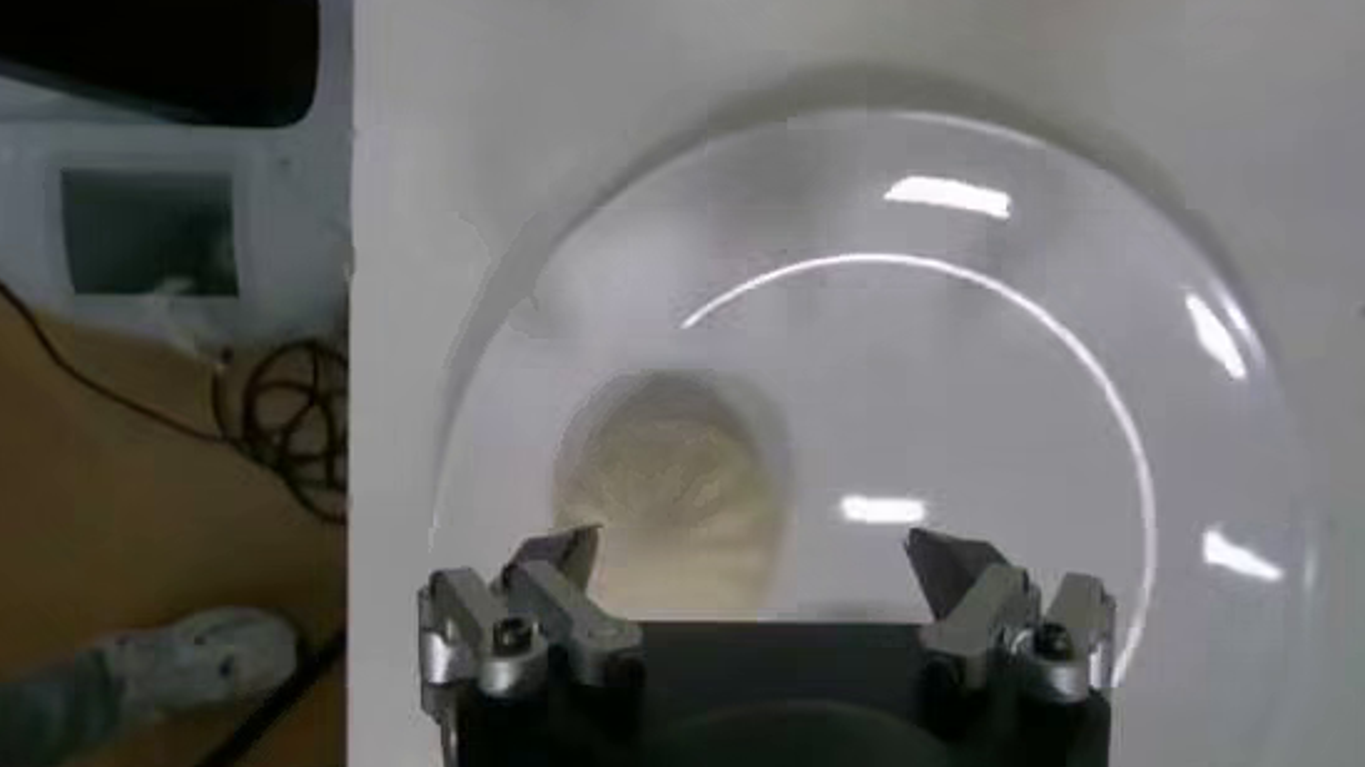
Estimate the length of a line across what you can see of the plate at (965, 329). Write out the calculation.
Actual size ≈ 32.3 cm
Edge pixels: (500, 266), (1310, 553)
Apparent size = √((1310 − 500)² + (553 − 266)²) = 859 px
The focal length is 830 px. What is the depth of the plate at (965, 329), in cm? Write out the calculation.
Distance from the camera = focal length × actual size / apparent size = 830 × 32.3 / 859 = 31.2 cm
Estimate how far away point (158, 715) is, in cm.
97.4
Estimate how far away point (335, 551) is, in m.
1.04
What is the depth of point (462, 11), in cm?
30.7
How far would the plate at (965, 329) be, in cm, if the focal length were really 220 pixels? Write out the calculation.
Distance from the camera = focal length × actual size / apparent size = 220 × 32.3 / 859 = 8.3 cm
